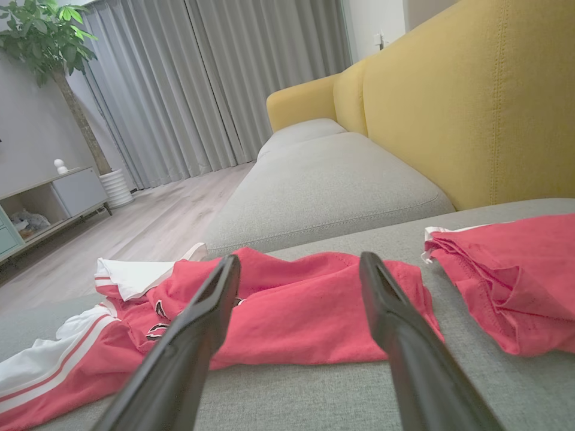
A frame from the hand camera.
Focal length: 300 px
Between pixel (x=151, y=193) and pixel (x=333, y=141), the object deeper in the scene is pixel (x=151, y=193).
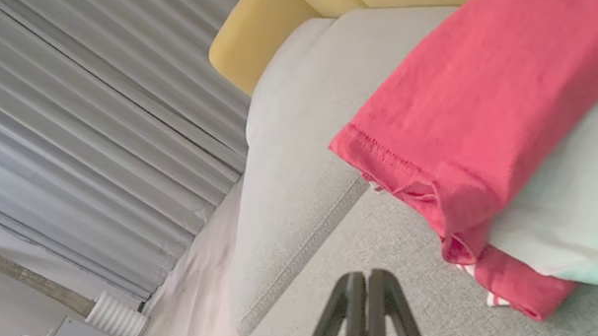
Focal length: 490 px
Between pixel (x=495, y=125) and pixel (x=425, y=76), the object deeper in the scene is pixel (x=425, y=76).
